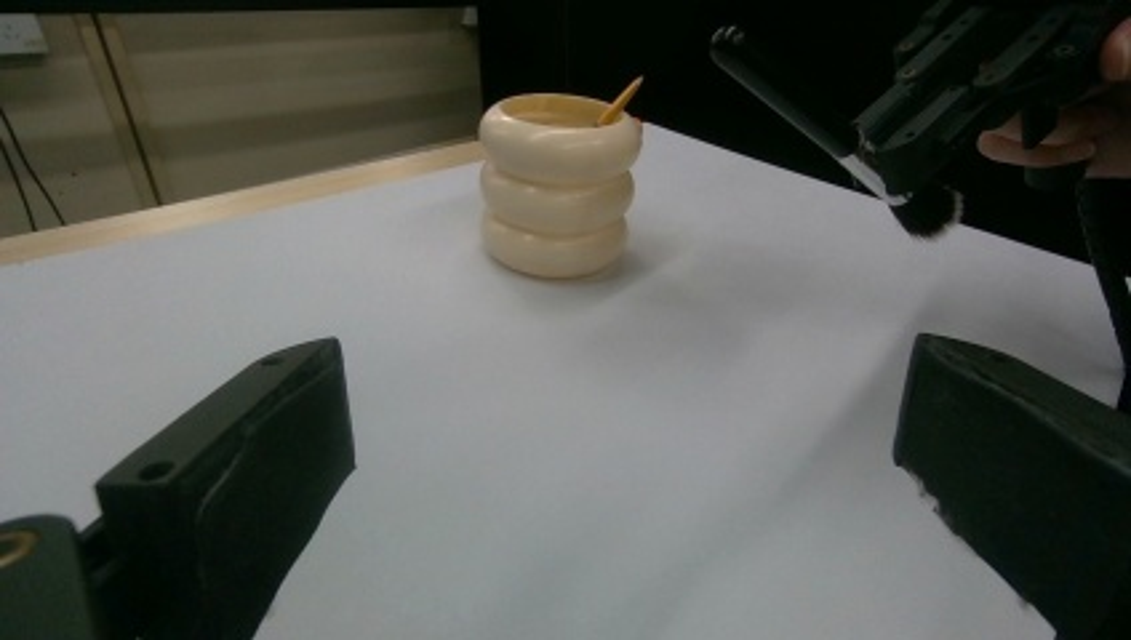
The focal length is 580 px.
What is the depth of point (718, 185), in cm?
55.2
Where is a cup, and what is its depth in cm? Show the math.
Position in the image: (556, 174)
Endpoints: (481, 185), (633, 185)
Size in pixels = 633 - 481 = 152 px
Physical size ≈ 9.7 cm
Distance from the camera = focal length · physical size / size in pixels = 580 · 9.7 / 152 = 37.0 cm
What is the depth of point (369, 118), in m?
1.647
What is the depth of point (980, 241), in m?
0.487
